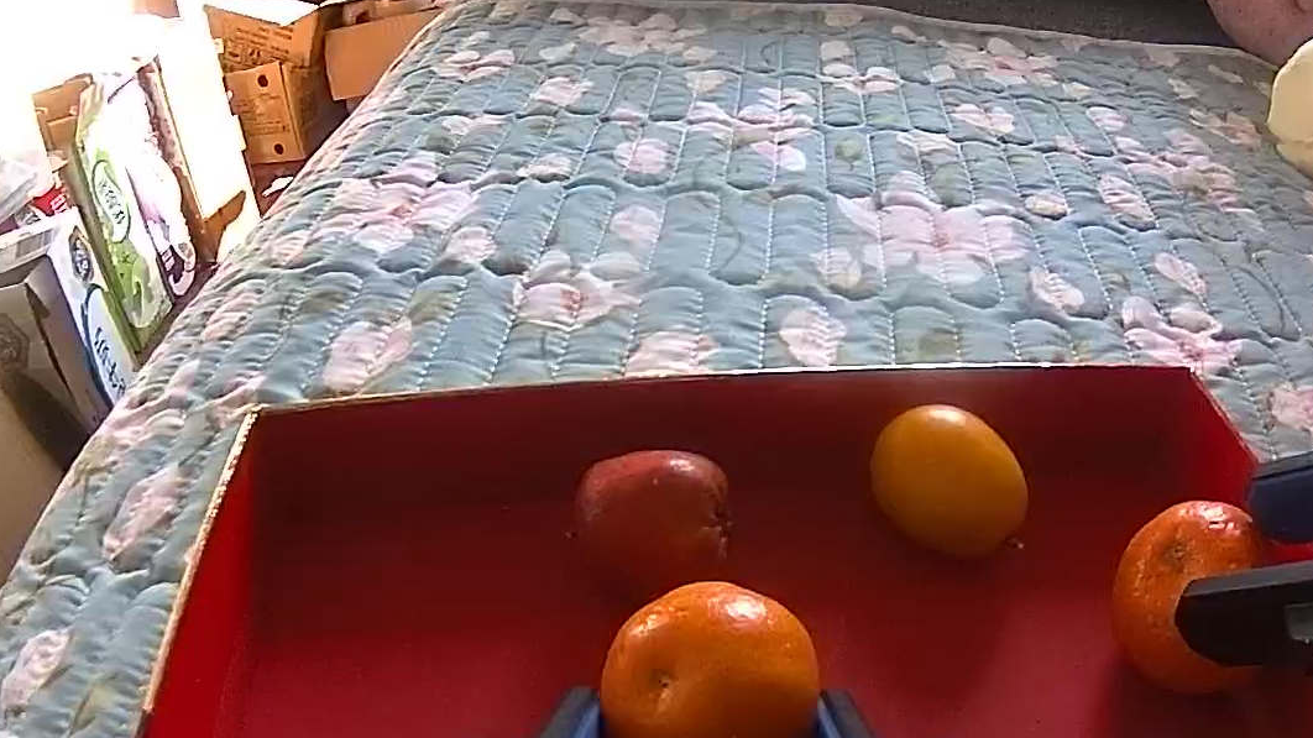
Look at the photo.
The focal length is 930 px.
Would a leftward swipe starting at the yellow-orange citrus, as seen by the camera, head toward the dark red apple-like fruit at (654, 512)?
yes
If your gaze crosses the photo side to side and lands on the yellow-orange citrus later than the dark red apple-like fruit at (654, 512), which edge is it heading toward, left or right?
right
